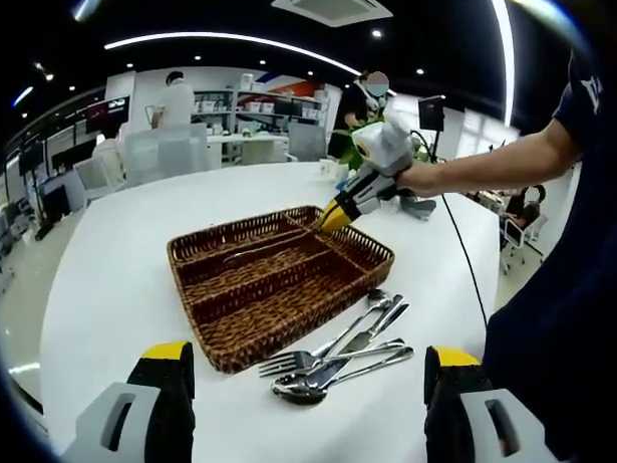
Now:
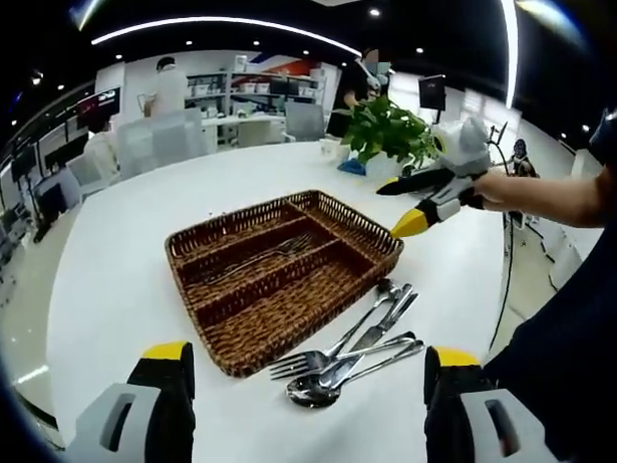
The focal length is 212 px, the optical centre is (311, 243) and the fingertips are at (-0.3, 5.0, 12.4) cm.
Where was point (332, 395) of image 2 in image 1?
[319, 394]
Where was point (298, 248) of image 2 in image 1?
[292, 257]
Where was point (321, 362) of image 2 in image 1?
[309, 362]
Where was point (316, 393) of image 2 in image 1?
[302, 391]
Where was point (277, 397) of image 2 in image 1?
[265, 394]
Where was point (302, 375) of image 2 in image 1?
[289, 373]
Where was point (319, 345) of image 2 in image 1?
[308, 346]
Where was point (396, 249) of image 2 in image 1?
[387, 261]
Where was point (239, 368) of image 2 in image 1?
[227, 360]
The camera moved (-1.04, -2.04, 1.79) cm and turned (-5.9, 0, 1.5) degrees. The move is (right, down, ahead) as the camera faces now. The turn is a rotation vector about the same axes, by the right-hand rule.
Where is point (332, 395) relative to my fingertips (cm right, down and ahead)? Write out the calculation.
In image 1: (319, 394)
Lens distortion: too large to triangulate
Depth by eye ≈ 17.9 cm
Right of the camera ≈ 2.2 cm
Down from the camera ≈ 15.7 cm
From the fingertips = (right, down, depth) − fingertips = (2.2, 15.7, 17.9) − (-0.3, 5.0, 12.4) = (2.5, 10.7, 5.5) cm
Is that point where the fingertips would close? no
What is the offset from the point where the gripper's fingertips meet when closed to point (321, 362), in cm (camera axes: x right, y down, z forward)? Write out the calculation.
In image 1: (309, 362)
Lens distortion: large, but it has little effect on this depth
Corrected for the turn = (309, 362) rotated by (5.9, 0, -1.5) degrees = (312, 335)
Disparity in y = 335 − 362 = -27 px
Pixels from centre = 335 − 243 = 92 px
Depth = (focal length × move down − pixels from centre × move ahead) ÷ disparity = (212 × (-2.04) − 92 × 1.79) ÷ (-27) = (-432.48 − 164.68) ÷ (-27) = -597.16 ÷ (-27) = 22.1 cm
Right of the camera ≈ 1.2 cm
Down from the camera ≈ 13.9 cm
From the fingertips = (right, down, depth) − fingertips = (1.2, 13.9, 22.1) − (-0.3, 5.0, 12.4) = (1.5, 8.9, 9.7) cm
Is that point where the fingertips would close? no
